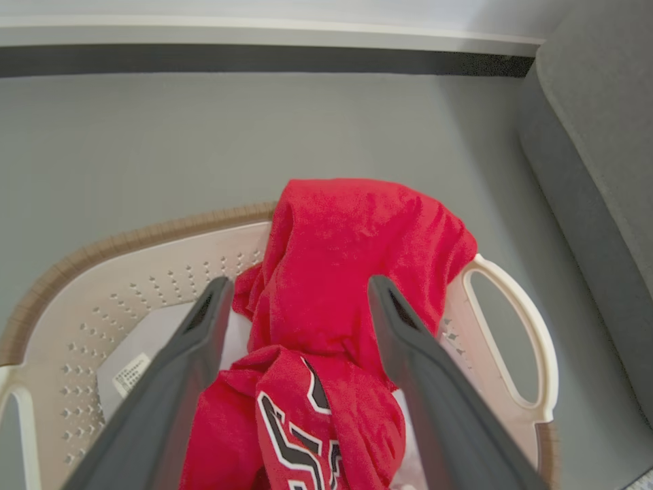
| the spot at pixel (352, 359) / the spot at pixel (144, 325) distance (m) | 0.16 |
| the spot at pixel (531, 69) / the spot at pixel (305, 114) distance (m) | 0.29 |
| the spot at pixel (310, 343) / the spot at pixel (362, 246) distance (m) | 0.08 |
